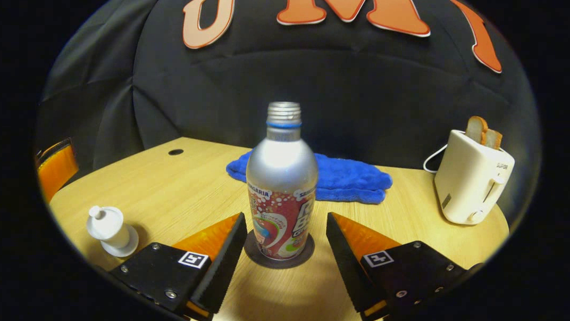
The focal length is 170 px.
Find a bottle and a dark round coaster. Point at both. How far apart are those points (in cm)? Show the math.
Bottle: at (281, 172), depth ≈ 11.0 cm
Dark round coaster: at (279, 264), depth ≈ 15.7 cm
Difference across the image ≈ 14.0 cm
Depth difference = 15.7 - 11.0 = 4.7 cm
Straight-line distance = √(difference across the image² + depth difference²) = √(14.0² + 4.7²) = 14.8 cm
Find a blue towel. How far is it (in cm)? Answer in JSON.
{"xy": [340, 188], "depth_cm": 30.1}
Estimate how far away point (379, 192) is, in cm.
27.6
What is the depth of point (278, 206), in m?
0.117
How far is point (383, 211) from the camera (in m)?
0.251
